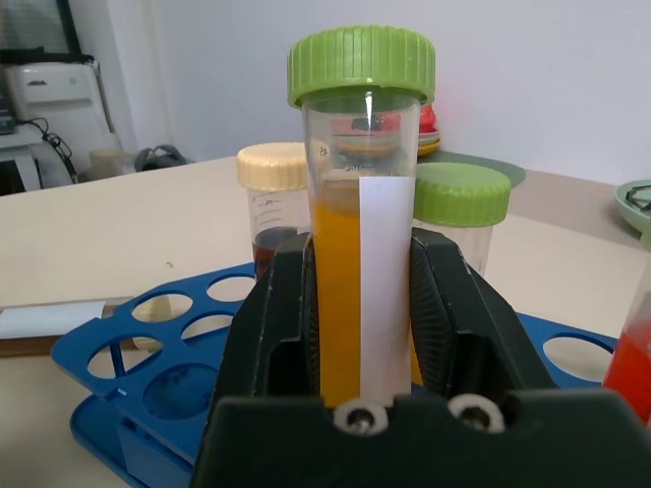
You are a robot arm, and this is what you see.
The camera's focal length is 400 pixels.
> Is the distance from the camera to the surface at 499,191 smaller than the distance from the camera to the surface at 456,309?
No.
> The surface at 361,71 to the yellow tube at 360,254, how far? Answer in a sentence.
The surface at 361,71 and the yellow tube at 360,254 sit about 0.035 m from each other.
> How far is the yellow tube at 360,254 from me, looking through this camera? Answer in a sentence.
Along the camera's viewing axis, the yellow tube at 360,254 is 0.083 m out.
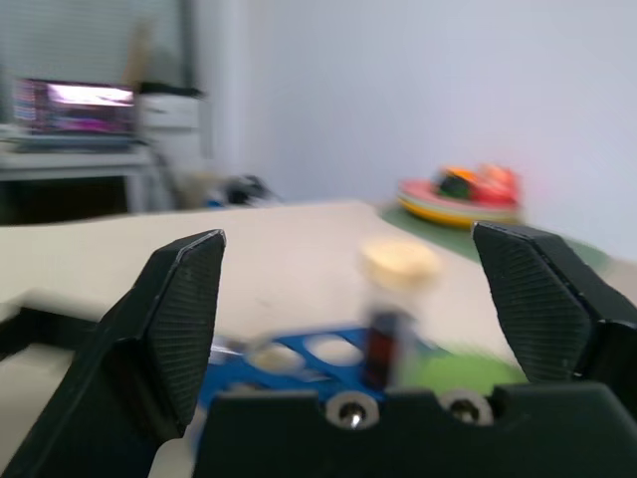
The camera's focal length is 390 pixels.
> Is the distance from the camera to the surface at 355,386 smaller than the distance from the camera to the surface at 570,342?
No.
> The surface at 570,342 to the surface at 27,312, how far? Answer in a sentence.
The surface at 570,342 and the surface at 27,312 sit about 0.210 m from each other.
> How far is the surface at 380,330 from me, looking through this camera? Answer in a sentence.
Along the camera's viewing axis, the surface at 380,330 is 0.179 m out.
